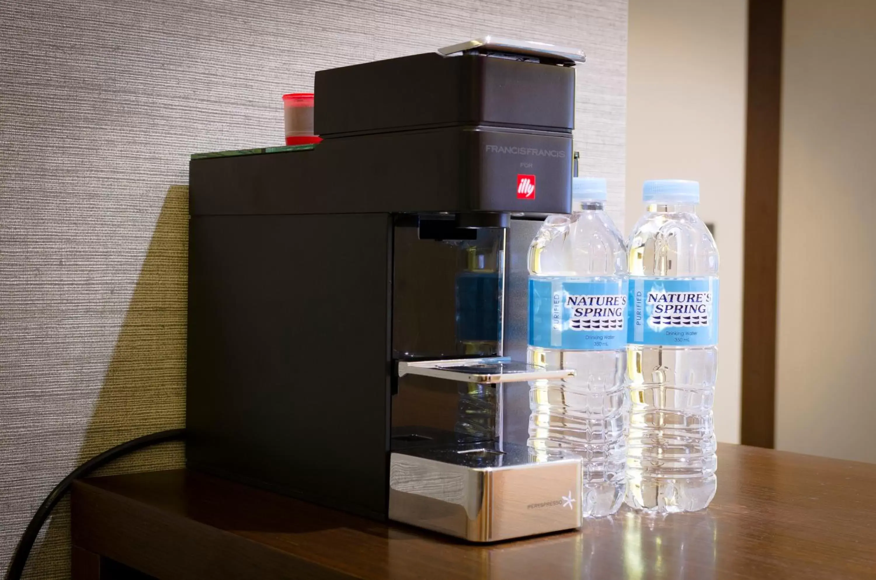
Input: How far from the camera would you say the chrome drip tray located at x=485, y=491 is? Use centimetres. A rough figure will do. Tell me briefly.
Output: 83 cm, roughly.
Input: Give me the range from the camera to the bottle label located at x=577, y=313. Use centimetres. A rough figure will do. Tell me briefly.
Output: The depth is 88 cm.
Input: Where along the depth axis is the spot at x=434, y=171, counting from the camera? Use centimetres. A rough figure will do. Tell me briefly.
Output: 85 cm, roughly.
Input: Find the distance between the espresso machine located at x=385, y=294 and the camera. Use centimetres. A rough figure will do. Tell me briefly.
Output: Roughly 88 cm from the viewpoint.
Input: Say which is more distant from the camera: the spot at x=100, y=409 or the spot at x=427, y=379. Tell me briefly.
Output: The more distant is the spot at x=100, y=409.
